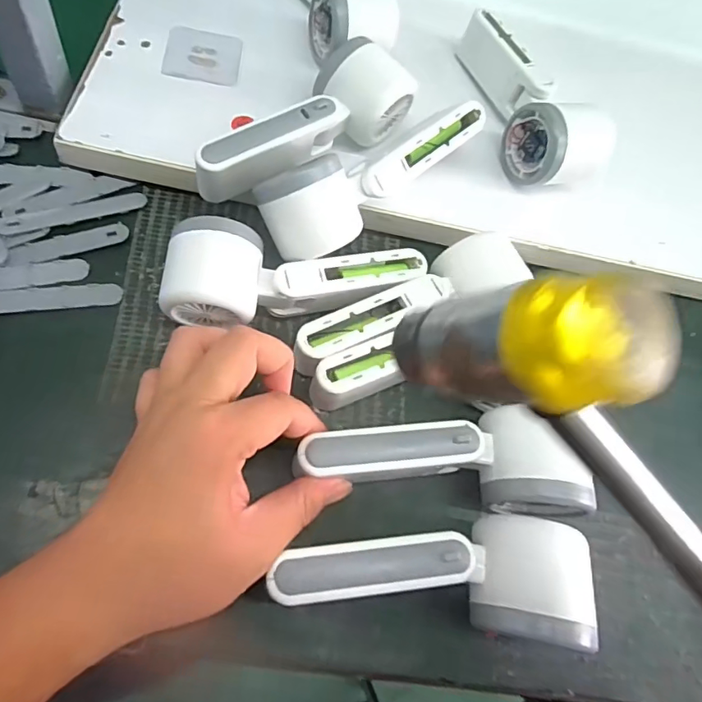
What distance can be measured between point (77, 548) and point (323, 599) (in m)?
0.114

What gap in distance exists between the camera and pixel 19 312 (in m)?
0.295

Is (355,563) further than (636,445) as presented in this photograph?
No

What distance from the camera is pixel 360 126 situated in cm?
33.9

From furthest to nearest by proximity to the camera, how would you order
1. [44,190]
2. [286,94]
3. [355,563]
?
[286,94] > [44,190] > [355,563]

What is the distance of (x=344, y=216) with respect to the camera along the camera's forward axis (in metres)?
0.318

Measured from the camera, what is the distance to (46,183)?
12.78 inches

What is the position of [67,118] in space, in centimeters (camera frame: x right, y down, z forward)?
(-19.5, -16.0, 31.6)

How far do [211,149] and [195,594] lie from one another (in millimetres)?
237

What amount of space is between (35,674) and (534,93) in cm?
45.3

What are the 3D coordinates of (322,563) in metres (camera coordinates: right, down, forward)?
(-0.016, 0.101, 0.265)

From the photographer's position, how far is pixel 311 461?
27.9 centimetres

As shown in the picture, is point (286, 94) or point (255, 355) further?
point (286, 94)

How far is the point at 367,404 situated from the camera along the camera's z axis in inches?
13.41

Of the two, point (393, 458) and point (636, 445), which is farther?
point (636, 445)

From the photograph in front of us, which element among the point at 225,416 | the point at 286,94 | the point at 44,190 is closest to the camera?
the point at 225,416

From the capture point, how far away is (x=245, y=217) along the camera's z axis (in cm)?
31.6

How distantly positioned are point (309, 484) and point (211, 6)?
1.239ft

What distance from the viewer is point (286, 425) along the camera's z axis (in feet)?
0.857

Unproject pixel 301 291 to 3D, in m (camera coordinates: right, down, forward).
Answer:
(-0.032, -0.038, 0.306)

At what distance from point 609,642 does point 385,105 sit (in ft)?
1.155

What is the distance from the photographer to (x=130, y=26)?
13.90 inches

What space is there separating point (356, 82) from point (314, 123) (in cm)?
4.3
